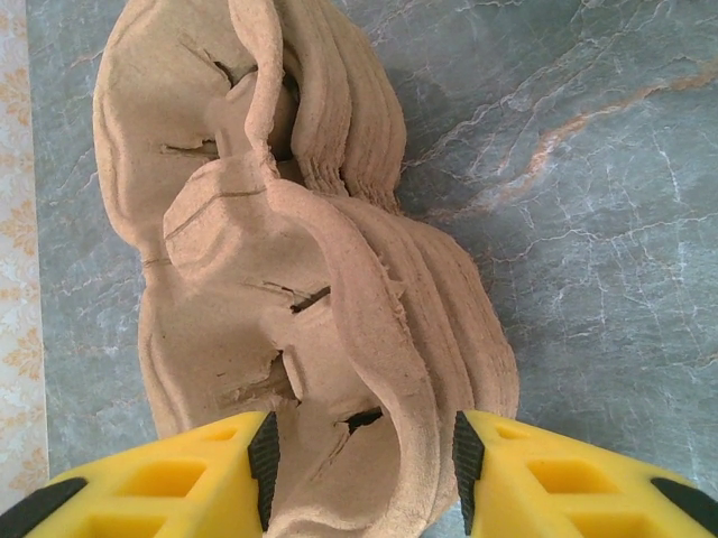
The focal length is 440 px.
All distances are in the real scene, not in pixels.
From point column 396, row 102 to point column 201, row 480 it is 160 mm.
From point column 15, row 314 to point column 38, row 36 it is 288 mm.
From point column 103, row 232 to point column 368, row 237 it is 327 mm.
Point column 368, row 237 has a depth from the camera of 121 mm.
